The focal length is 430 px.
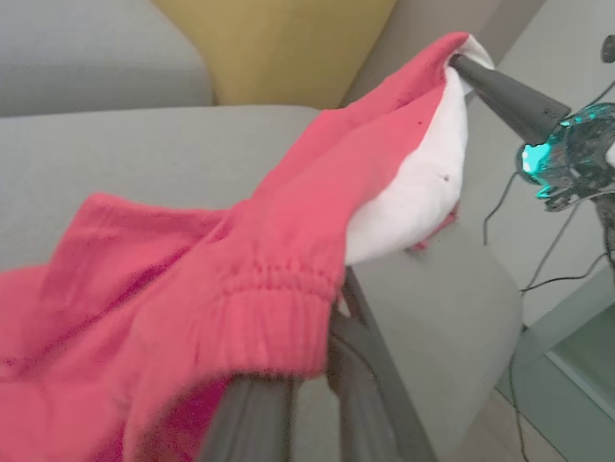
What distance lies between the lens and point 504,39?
0.92 metres

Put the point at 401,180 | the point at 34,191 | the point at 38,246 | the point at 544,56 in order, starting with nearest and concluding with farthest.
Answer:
the point at 401,180, the point at 38,246, the point at 34,191, the point at 544,56

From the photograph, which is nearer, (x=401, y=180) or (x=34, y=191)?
(x=401, y=180)

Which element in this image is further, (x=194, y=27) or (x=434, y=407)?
(x=194, y=27)

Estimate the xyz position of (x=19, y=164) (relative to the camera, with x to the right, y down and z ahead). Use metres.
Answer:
(-0.253, -0.058, 0.373)

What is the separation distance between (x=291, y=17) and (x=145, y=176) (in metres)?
0.46

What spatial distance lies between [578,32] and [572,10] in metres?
0.05

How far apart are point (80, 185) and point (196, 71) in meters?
0.44

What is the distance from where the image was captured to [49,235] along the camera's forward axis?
1.083ft

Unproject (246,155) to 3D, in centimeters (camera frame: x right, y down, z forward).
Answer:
(-7.7, -9.4, 53.6)

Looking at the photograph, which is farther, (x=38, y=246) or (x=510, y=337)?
(x=510, y=337)

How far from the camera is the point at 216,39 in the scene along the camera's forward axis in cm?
83.7

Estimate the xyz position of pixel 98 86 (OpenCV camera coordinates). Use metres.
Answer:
(-0.305, -0.212, 0.621)

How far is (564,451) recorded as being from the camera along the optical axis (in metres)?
1.33

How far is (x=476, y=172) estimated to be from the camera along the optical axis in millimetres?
1180

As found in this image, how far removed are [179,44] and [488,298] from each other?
0.67 metres

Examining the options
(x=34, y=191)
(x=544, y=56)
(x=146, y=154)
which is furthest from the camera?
(x=544, y=56)

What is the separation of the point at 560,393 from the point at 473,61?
134.8 cm

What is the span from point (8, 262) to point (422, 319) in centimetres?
39.3

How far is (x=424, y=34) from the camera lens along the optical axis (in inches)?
35.15

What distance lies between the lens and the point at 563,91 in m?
0.99

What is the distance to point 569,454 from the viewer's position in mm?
1331

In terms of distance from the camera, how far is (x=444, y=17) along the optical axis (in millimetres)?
861
